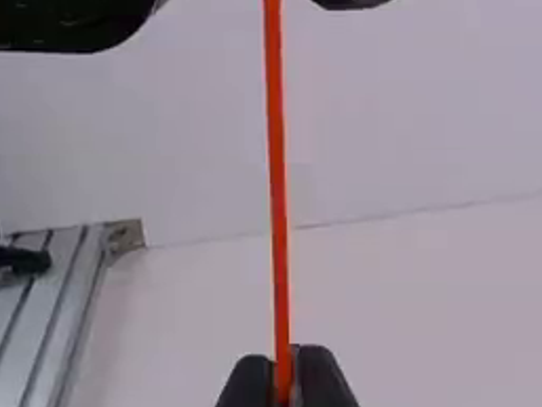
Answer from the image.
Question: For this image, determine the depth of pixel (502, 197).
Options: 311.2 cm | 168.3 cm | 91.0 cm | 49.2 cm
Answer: 91.0 cm

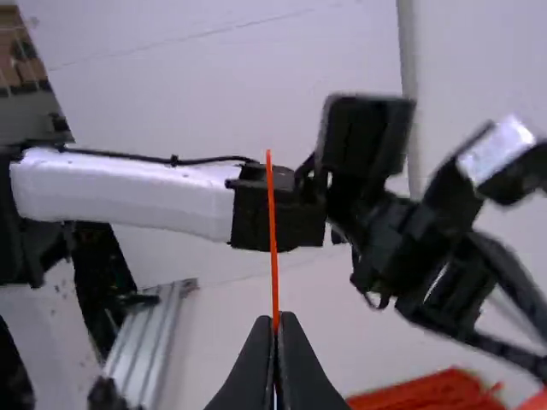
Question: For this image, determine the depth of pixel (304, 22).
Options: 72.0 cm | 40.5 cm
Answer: 72.0 cm

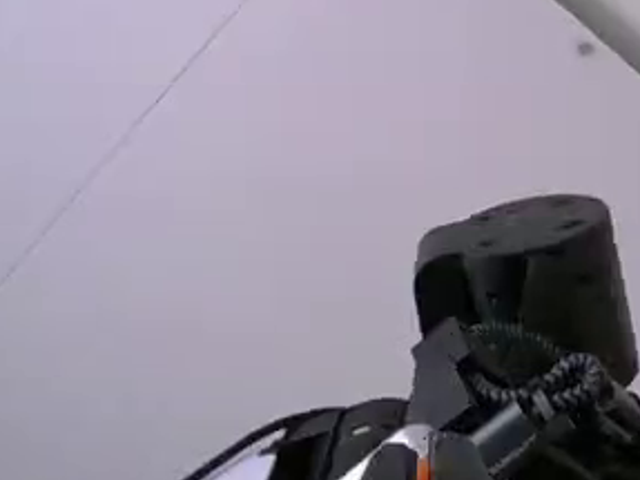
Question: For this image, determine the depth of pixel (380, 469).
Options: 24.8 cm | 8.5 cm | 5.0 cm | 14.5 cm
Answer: 8.5 cm

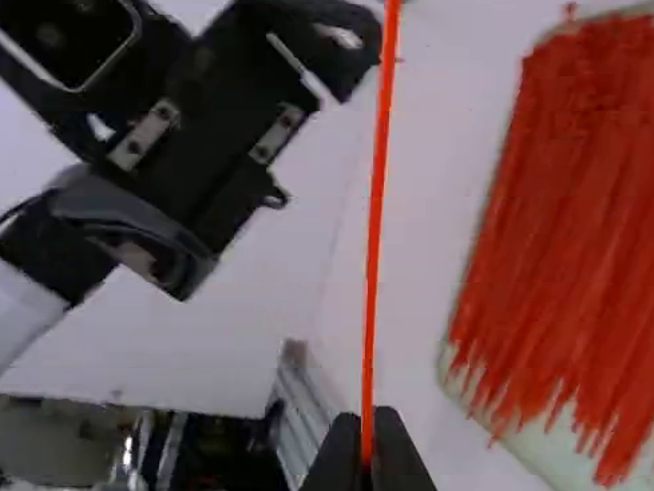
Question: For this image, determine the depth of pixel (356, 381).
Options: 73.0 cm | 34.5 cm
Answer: 73.0 cm

